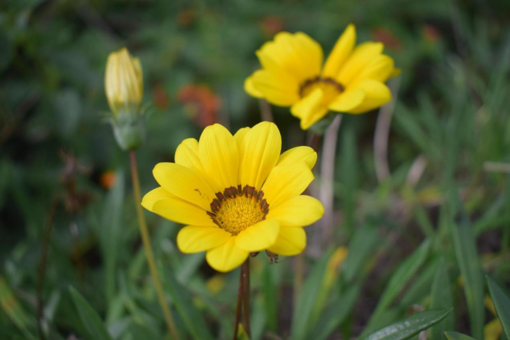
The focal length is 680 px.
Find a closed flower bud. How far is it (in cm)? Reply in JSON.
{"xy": [125, 97], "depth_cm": 30.4}
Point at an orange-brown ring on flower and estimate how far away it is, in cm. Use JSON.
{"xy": [238, 193], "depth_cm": 27.9}
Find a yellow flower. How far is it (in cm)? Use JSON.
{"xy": [236, 195], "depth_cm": 27.8}
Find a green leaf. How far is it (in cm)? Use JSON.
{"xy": [469, 273], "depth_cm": 32.2}
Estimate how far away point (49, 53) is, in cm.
43.3
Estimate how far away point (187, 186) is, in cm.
26.0
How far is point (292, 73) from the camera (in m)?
0.325
